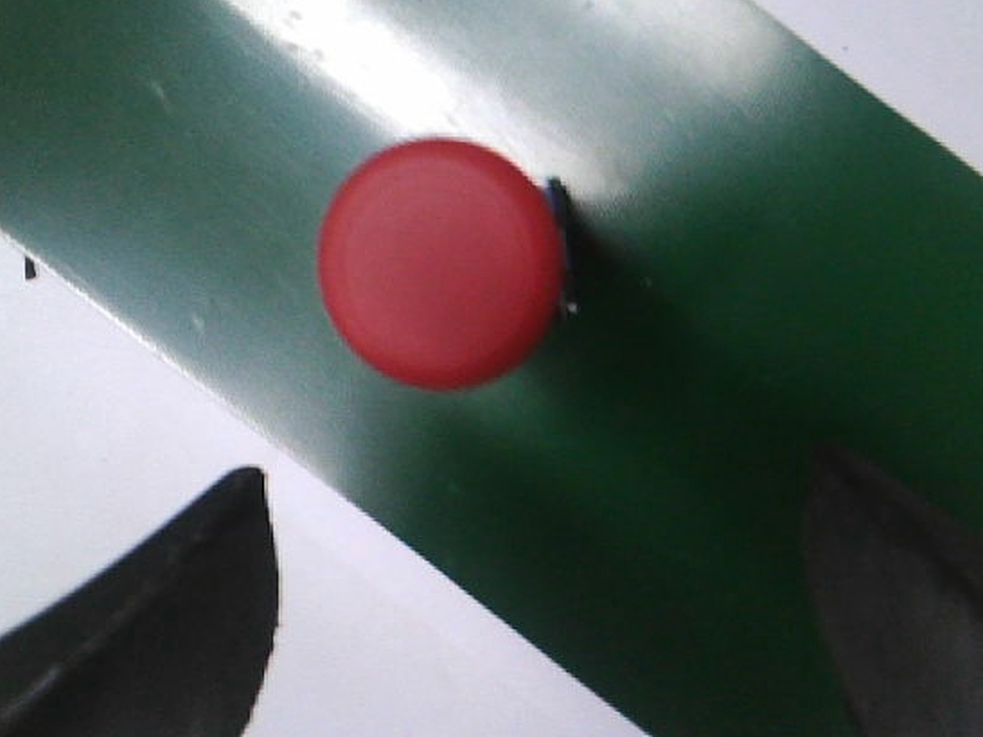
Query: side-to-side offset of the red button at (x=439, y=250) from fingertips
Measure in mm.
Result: From here, 13 mm to the left.
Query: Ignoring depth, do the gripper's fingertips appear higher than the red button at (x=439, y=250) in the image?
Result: No.
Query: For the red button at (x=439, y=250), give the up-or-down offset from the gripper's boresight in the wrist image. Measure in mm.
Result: Offset is 41 mm up.
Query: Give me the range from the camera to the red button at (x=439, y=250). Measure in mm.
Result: The depth is 96 mm.
